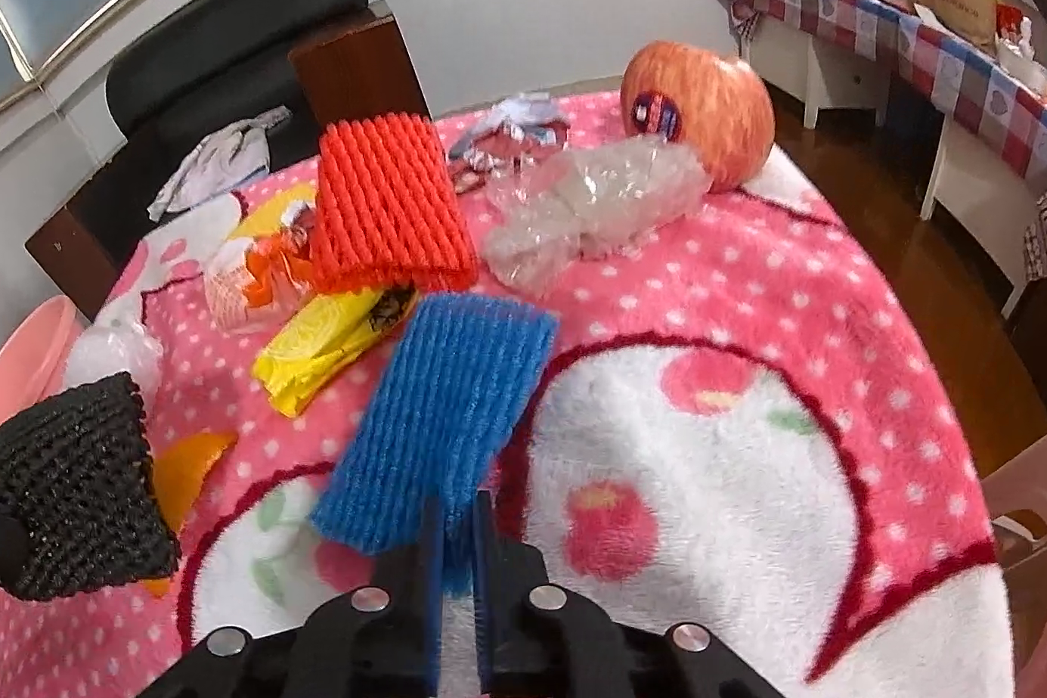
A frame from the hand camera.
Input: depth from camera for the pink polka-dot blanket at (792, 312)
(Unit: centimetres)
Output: That's 14.4 centimetres.
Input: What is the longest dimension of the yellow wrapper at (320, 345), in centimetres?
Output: Best guess, 6.4 centimetres.
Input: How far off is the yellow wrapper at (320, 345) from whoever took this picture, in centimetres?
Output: Somewhere near 17.8 centimetres.
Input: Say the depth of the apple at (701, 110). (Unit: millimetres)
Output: Around 157 millimetres.
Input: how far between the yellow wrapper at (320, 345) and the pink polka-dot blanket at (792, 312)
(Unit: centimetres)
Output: Just about 18.7 centimetres.
